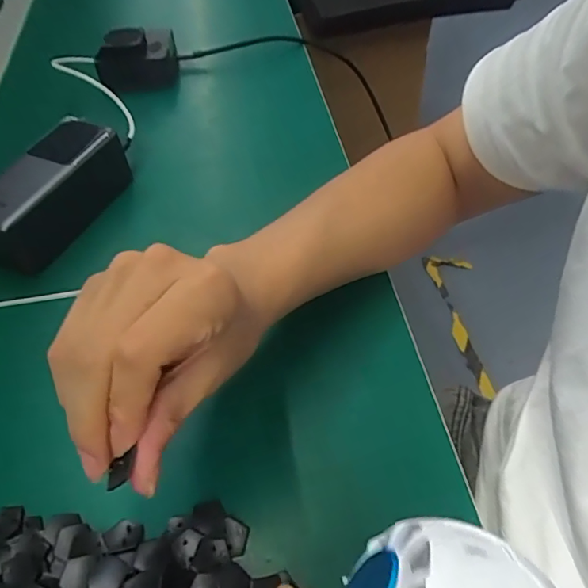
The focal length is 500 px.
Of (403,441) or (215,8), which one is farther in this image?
(215,8)

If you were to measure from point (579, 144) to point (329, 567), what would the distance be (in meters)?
0.265

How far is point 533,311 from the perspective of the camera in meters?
1.218

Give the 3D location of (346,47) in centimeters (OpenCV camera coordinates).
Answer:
(10.9, -51.0, 104.1)

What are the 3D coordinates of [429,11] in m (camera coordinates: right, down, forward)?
(0.278, -0.577, 1.027)

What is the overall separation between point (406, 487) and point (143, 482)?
0.562 feet

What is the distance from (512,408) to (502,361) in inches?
30.78

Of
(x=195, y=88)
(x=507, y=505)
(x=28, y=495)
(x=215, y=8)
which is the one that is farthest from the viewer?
(x=215, y=8)

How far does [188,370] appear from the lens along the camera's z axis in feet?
0.700

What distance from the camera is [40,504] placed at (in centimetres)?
40.5

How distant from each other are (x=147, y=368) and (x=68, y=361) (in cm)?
4.1

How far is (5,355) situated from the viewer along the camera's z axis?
1.247 feet

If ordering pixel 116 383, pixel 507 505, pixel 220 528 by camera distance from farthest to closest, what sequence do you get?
1. pixel 507 505
2. pixel 220 528
3. pixel 116 383

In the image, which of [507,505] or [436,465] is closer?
[436,465]

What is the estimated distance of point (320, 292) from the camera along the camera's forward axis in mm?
319

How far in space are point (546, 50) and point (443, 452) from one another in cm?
23.7

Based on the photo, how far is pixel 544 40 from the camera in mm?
275

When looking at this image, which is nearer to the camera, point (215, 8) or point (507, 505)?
point (507, 505)

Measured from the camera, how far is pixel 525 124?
0.284 metres

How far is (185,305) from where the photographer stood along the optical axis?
0.193 meters

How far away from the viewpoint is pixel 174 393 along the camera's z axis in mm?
207

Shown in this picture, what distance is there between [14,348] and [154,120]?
0.247 metres

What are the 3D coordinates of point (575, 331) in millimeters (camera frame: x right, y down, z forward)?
(163, 22, 291)
